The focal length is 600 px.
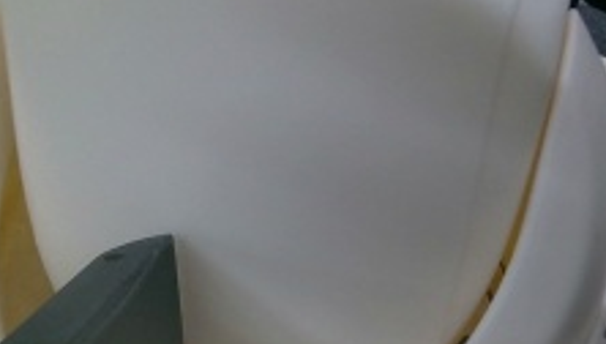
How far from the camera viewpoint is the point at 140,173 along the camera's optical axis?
0.09m

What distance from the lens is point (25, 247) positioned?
0.10 metres

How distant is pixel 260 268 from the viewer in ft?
0.34

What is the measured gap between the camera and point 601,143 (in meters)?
0.08

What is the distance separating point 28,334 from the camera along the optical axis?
0.07 metres

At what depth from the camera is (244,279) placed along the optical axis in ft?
0.30

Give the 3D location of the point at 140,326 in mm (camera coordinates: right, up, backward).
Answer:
(-22, -21, -80)

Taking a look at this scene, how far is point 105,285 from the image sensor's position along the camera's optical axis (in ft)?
0.26

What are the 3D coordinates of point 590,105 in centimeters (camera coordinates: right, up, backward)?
(4.2, 1.0, -8.4)

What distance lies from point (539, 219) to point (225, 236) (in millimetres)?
46

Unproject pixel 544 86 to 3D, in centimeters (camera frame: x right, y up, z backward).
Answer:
(3.4, 1.2, -8.3)

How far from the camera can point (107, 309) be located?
0.07 metres

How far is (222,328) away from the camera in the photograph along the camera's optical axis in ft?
0.30
